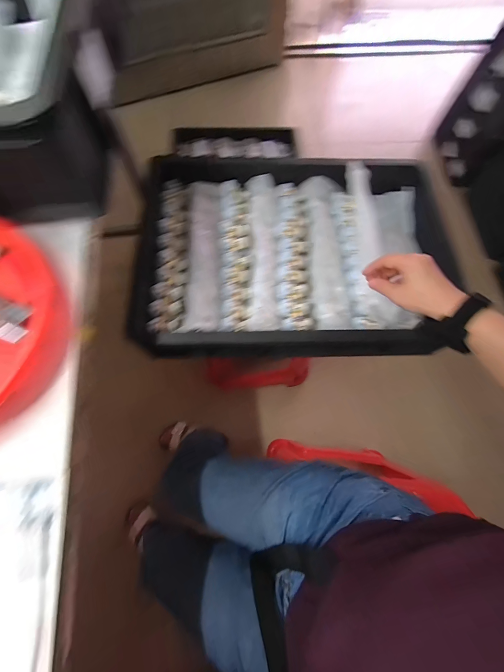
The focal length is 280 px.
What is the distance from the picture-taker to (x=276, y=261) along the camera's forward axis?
0.54 metres

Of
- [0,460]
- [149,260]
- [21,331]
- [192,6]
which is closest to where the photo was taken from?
[0,460]

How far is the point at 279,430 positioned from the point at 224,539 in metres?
0.53

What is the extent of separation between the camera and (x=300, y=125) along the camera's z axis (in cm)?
150.7

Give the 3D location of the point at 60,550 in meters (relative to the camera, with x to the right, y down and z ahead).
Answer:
(-0.162, 0.180, 0.234)

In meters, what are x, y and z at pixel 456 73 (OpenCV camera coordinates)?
(0.936, -1.201, 1.271)

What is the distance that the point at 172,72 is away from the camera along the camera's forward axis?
5.473 feet

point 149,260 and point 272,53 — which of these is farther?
point 272,53

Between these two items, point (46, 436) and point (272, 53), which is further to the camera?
point (272, 53)

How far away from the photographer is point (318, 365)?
3.293 ft

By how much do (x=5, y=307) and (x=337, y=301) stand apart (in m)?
0.47

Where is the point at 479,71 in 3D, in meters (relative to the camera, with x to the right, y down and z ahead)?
(0.932, -1.081, 1.137)

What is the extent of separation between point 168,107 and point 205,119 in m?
0.24

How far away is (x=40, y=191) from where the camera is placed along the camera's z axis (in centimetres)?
33.4

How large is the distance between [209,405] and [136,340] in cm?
57.1

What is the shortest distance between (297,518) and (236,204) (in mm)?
577

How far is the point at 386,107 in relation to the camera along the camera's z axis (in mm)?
1561

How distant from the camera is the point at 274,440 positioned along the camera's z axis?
3.227ft

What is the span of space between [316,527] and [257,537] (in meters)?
0.10

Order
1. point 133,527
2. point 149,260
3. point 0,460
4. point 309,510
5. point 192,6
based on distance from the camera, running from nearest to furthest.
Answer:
point 0,460
point 309,510
point 149,260
point 133,527
point 192,6

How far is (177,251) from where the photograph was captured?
1.782 ft

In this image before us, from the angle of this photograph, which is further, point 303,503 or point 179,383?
point 179,383

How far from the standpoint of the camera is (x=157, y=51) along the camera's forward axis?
5.265 feet
